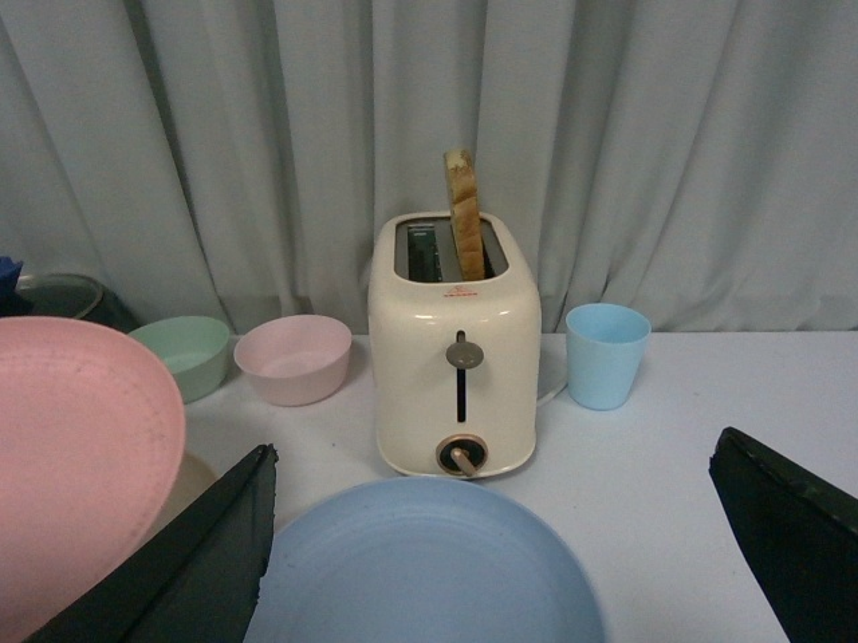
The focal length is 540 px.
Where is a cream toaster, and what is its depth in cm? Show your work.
Location: (453, 342)
Edges: (370, 344), (539, 344)
Size in pixels = 539 - 370 = 169 px
Real size ≈ 12.1 cm
Depth = focal length × real size / size in pixels = 540 × 12.1 / 169 = 38.7 cm
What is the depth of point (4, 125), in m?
0.494
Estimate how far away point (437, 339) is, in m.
0.359
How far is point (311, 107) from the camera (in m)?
0.468
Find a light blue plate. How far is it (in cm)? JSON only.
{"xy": [400, 559], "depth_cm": 36.5}
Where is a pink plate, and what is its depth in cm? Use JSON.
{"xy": [90, 402], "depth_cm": 33.1}
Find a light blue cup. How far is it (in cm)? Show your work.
Location: (609, 328)
Edges: (608, 304), (608, 409)
Size in pixels = 409 - 304 = 105 px
Real size ≈ 10.0 cm
Depth = focal length × real size / size in pixels = 540 × 10.0 / 105 = 51.4 cm
